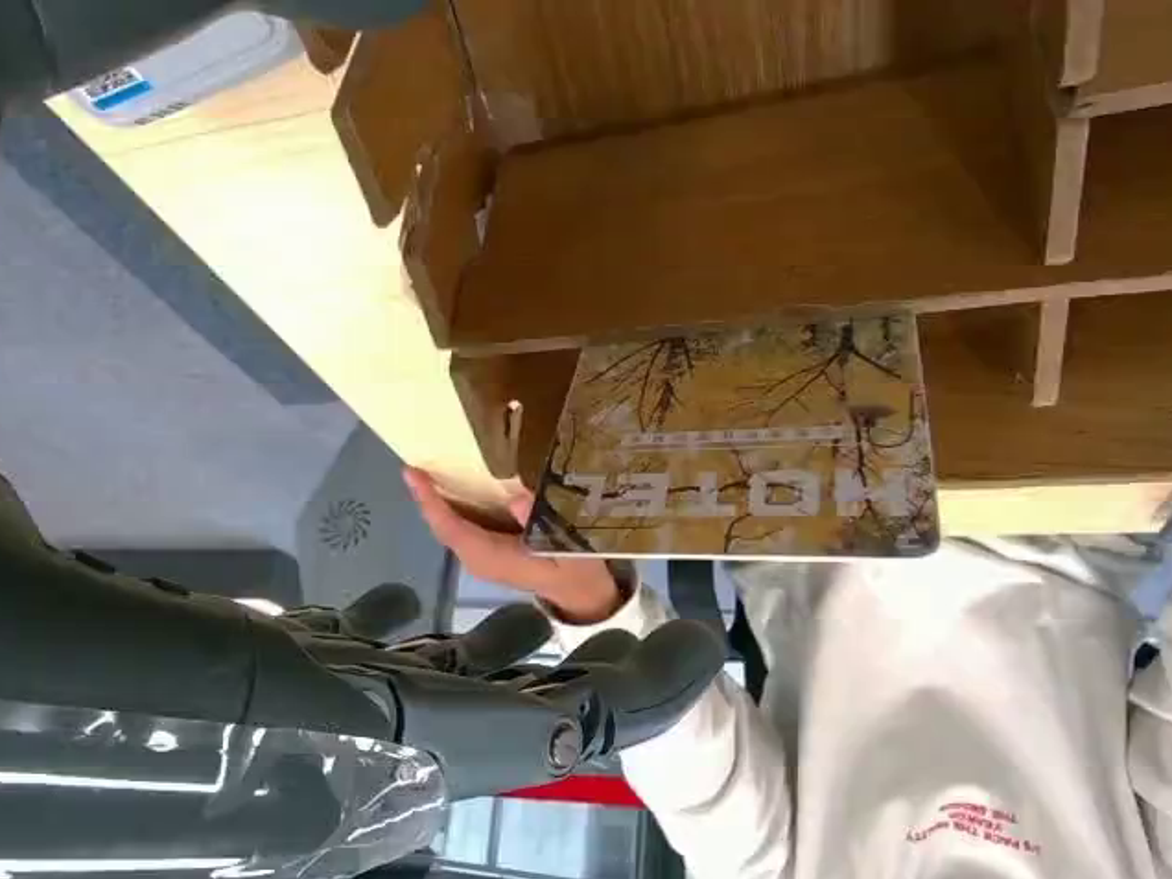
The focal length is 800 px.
Query: Grasp planning: width of the hotel card? Roughly is fine.
Result: Just about 0.05 metres.
Query: I want to know how far the hotel card is from the camera. Roughly is fine.
Result: That's 0.12 metres.
